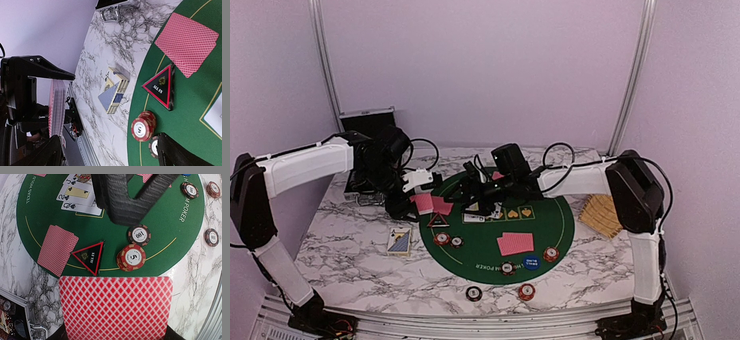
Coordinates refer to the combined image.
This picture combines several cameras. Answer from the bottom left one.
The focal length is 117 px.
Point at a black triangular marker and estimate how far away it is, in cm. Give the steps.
Pixel: (89, 257)
Opposite edges: (87, 247), (97, 275)
Size in the image = sqrt((97 - 87)^2 + (275 - 247)^2) = 30 px
Physical size ≈ 5.2 cm
Depth = focal length * physical size / size in the image = 117 * 5.2 / 30 = 20.3 cm
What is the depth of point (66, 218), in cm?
21.2
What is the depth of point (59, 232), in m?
0.21
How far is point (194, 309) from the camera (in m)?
0.20
